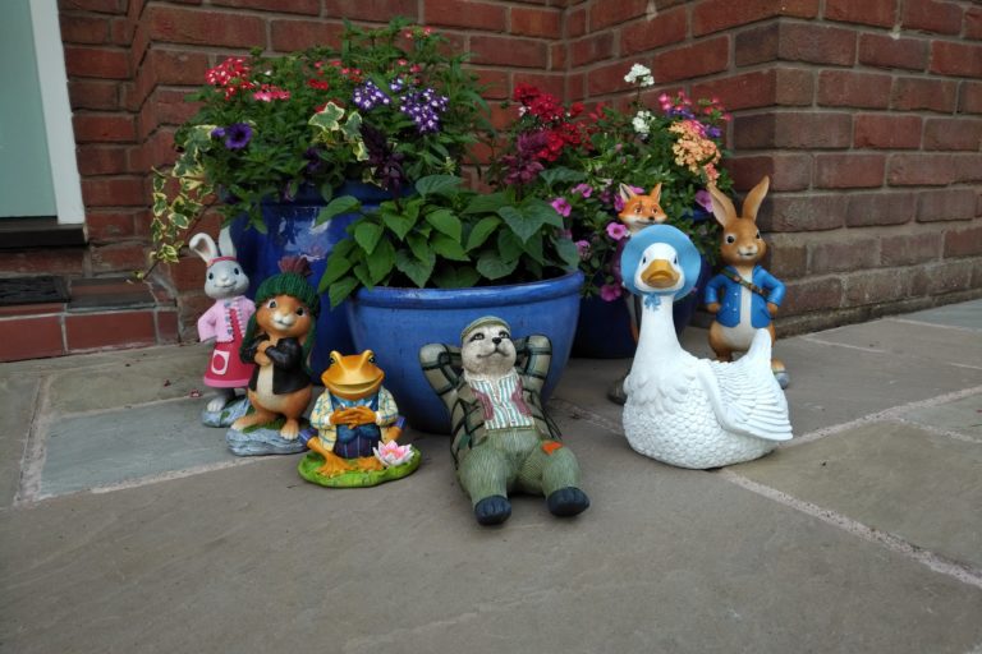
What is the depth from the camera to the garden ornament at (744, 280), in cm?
99.5
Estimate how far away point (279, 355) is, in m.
0.765
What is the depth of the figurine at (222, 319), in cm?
90.2
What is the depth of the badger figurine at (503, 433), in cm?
69.2
